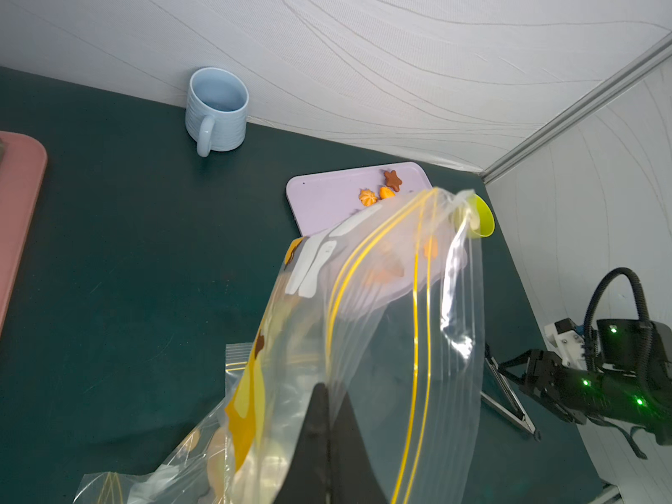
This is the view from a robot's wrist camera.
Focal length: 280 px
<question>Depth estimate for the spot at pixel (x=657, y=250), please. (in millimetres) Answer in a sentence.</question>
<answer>The spot at pixel (x=657, y=250) lies at roughly 567 millimetres from the camera.</answer>
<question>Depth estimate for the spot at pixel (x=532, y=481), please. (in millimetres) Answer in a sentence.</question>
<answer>The spot at pixel (x=532, y=481) lies at roughly 527 millimetres from the camera.</answer>
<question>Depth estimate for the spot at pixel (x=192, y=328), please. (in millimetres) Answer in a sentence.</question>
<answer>The spot at pixel (x=192, y=328) lies at roughly 382 millimetres from the camera.</answer>
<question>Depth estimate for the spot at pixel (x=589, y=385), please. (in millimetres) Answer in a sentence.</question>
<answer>The spot at pixel (x=589, y=385) lies at roughly 411 millimetres from the camera.</answer>
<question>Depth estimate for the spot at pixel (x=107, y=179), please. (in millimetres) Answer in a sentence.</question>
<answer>The spot at pixel (x=107, y=179) lies at roughly 402 millimetres from the camera.</answer>
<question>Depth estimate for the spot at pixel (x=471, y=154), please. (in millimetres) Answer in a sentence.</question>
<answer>The spot at pixel (x=471, y=154) lies at roughly 782 millimetres from the camera.</answer>
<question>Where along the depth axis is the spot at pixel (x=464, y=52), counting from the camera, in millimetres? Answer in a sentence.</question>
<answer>The z-distance from the camera to the spot at pixel (x=464, y=52) is 499 millimetres.</answer>
